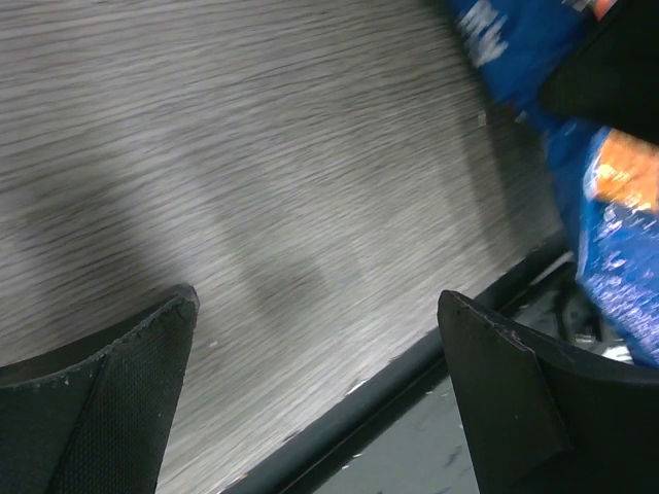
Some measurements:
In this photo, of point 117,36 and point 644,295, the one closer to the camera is point 117,36.
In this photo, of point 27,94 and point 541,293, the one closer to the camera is point 27,94.
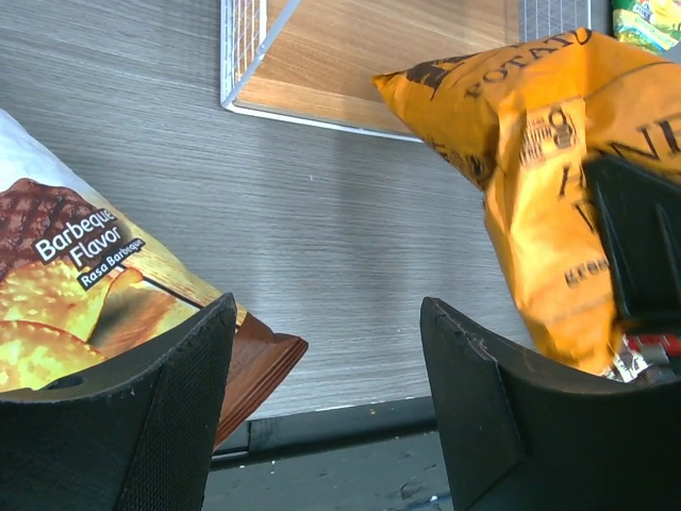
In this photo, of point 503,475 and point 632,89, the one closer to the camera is point 503,475.
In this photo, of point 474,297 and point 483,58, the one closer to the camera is point 483,58.
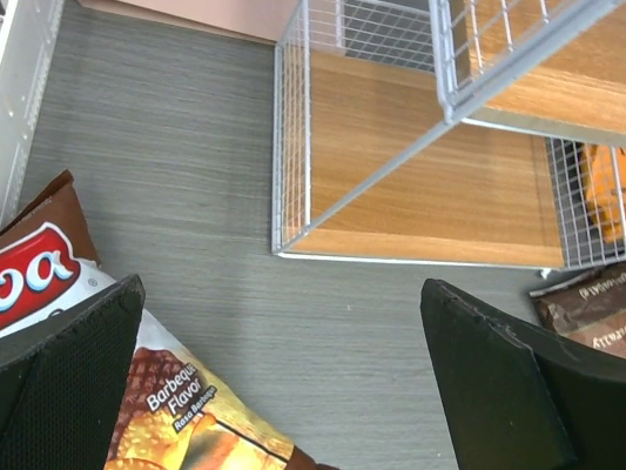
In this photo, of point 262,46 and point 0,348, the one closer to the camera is point 0,348.
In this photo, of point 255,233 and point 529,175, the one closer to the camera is point 255,233.
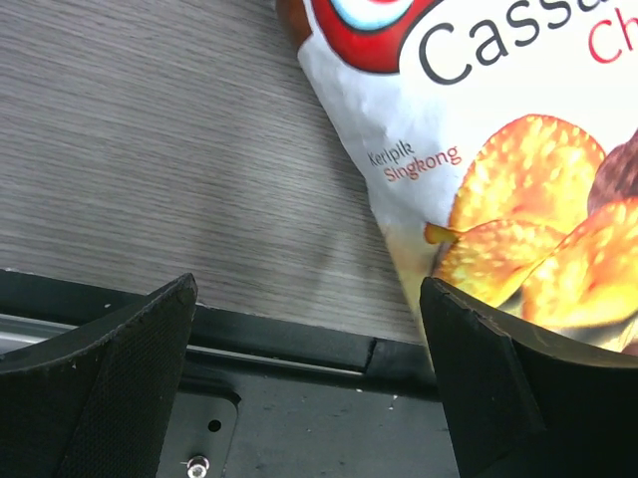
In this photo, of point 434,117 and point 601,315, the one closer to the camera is point 434,117.
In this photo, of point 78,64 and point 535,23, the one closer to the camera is point 535,23.
